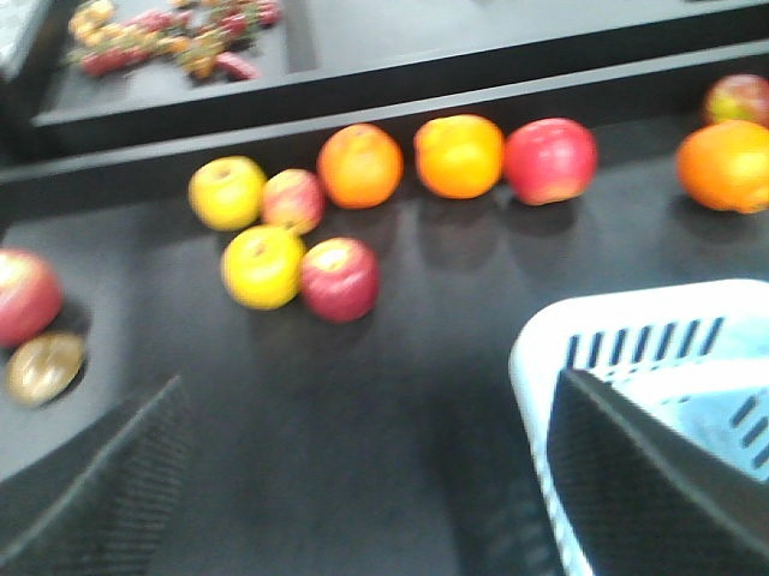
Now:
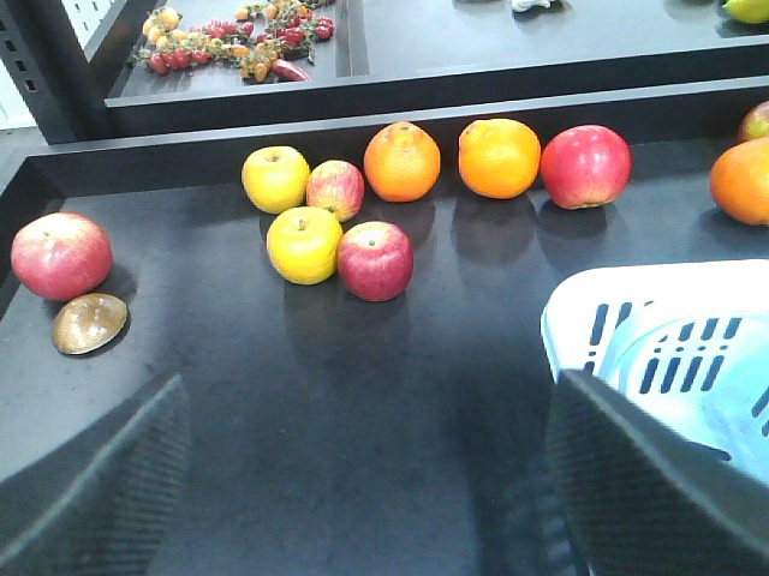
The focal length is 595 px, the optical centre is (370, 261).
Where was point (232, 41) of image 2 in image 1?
[170, 34]
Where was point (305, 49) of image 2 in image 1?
[250, 38]
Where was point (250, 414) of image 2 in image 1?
[220, 459]
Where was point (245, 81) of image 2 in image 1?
[188, 79]
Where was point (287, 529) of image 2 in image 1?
out of view
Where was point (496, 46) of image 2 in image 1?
[451, 23]
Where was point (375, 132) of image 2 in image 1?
[330, 136]
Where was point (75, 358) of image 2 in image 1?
[31, 408]
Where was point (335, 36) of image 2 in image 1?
[282, 20]
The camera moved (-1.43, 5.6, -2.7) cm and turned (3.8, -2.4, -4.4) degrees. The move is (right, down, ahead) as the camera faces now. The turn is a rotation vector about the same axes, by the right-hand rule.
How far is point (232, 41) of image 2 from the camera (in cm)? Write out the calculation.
Same point in image 1: (170, 34)
Lens distortion: small
Without the rotation = (170, 34) rotated by (-3.8, 2.4, 4.4) degrees = (217, 68)
Parallax in y = 68 - 41 = 27 px
Pixels from centre = 68 - 261 = -193 px
Depth = (focal length · move down - pixels from centre · move ahead) / parallax = (595 · 5.6 - (-193) · (-2.7)) / 27 = (3332 - 521.1) / 27 = 2810.9 / 27 = 104.1 cm
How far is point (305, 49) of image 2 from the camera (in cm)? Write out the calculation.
Same point in image 1: (250, 38)
Lens distortion: small
Without the rotation = (250, 38) rotated by (-3.8, 2.4, 4.4) degrees = (294, 76)
Parallax in y = 76 - 49 = 27 px
Pixels from centre = 76 - 261 = -185 px
Depth = (focal length · move down - pixels from centre · move ahead) / parallax = (595 · 5.6 - (-185) · (-2.7)) / 27 = (3332 - 499.5) / 27 = 2832.5 / 27 = 104.9 cm
